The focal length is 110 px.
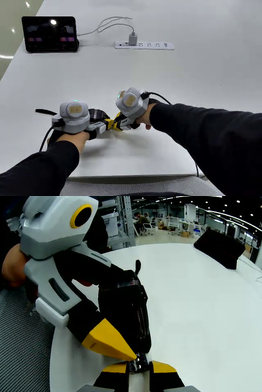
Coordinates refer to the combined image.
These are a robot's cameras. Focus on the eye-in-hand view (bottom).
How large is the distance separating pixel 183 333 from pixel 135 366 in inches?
3.32

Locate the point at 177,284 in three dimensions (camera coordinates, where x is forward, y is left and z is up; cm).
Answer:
(21.9, -10.1, 2.3)

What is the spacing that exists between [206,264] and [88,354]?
40.9 cm

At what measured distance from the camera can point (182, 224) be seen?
2.801 m

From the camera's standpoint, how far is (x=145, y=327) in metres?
0.095

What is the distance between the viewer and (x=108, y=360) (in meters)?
0.126

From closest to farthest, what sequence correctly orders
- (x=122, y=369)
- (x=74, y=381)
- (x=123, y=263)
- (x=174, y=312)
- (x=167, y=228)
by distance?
(x=122, y=369), (x=74, y=381), (x=174, y=312), (x=123, y=263), (x=167, y=228)

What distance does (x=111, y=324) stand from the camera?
0.320ft

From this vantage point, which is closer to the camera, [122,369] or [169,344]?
[122,369]

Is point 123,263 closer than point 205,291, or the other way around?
point 205,291

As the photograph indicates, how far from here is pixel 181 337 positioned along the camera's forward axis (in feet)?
0.436

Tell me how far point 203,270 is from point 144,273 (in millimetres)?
180

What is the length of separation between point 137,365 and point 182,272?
0.243 meters

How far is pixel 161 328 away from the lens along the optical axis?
5.86 inches

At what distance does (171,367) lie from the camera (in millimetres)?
74

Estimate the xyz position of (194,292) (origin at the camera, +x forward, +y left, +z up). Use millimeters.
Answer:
(195, -132, 6)

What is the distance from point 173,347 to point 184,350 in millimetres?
17

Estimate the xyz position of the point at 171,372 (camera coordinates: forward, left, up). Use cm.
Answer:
(6.6, -3.3, -6.5)

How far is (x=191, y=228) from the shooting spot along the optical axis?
2754 mm

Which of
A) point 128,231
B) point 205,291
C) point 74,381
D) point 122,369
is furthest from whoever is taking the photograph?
point 128,231

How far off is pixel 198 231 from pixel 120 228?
3.487m

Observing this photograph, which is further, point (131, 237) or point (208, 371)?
point (131, 237)

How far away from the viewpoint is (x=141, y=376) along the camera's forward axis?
0.338 ft
